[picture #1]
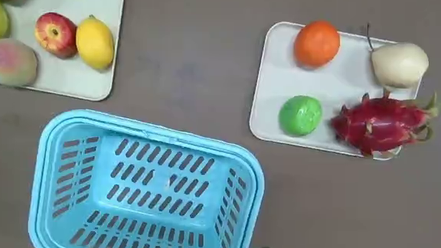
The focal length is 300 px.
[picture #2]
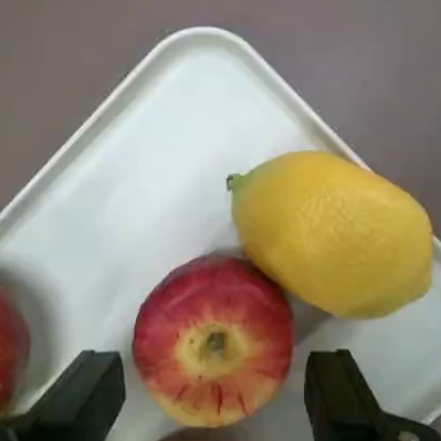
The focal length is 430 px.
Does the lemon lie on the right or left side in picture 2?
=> Right
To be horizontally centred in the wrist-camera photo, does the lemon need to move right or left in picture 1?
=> Right
